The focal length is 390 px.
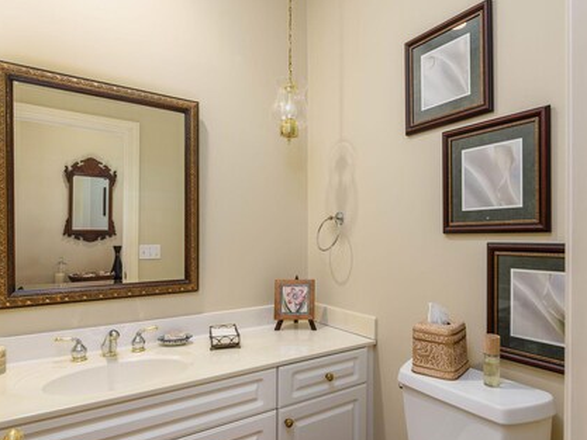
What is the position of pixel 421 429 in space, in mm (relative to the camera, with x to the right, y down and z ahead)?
(438, 713, 1245)

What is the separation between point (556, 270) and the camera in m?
1.13

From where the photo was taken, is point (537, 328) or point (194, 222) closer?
point (537, 328)

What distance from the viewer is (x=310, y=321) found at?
6.54ft

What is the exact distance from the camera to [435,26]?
157cm

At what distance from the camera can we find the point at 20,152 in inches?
62.5

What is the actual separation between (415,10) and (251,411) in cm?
177

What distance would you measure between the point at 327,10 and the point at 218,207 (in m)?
1.23

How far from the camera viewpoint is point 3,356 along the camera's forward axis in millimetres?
1437

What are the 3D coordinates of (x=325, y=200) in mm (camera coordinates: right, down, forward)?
(190, -104, 2144)

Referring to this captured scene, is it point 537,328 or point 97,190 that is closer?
point 537,328

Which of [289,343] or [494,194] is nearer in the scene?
[494,194]

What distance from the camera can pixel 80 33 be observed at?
5.69ft

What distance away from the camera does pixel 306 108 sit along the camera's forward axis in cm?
209

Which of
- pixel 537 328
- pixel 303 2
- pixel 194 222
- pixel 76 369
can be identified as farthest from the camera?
pixel 303 2

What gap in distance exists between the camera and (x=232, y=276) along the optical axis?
6.66 feet

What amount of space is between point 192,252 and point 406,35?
1.38 m

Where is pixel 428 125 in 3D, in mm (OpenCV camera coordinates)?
(562, -385, 1571)

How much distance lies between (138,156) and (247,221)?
59 centimetres

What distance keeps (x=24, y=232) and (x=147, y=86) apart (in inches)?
31.4

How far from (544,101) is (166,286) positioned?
5.49 ft

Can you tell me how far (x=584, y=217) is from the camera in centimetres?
50

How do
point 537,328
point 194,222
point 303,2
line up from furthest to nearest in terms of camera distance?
point 303,2 → point 194,222 → point 537,328
